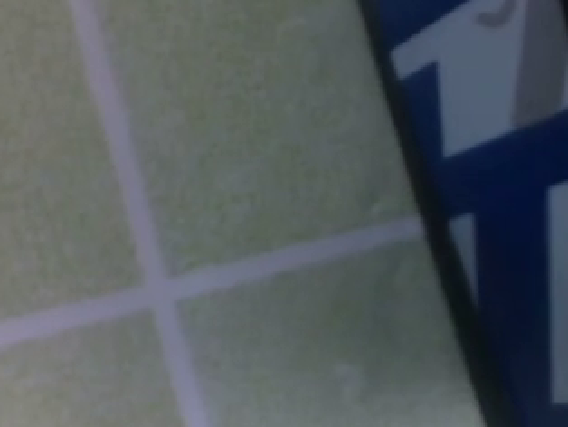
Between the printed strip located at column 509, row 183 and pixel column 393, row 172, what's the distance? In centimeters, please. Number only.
1.9
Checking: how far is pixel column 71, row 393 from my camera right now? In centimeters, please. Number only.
12.2
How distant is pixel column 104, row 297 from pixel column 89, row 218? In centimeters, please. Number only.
0.9
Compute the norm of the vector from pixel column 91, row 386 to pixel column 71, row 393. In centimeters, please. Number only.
0.2
